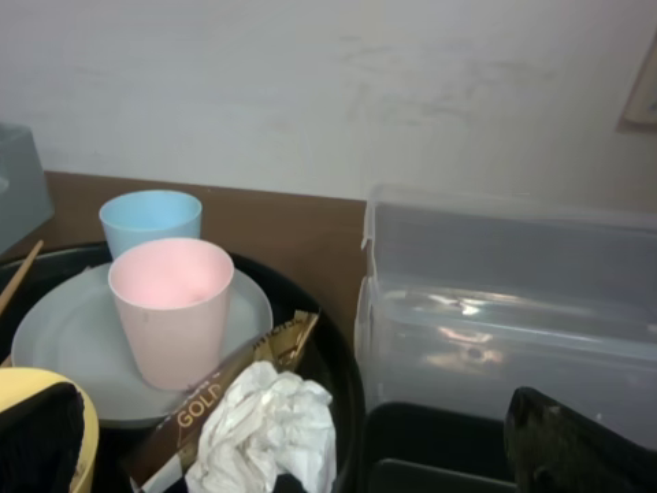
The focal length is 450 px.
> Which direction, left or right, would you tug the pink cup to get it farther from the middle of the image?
Left
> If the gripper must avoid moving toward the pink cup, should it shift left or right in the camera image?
Right
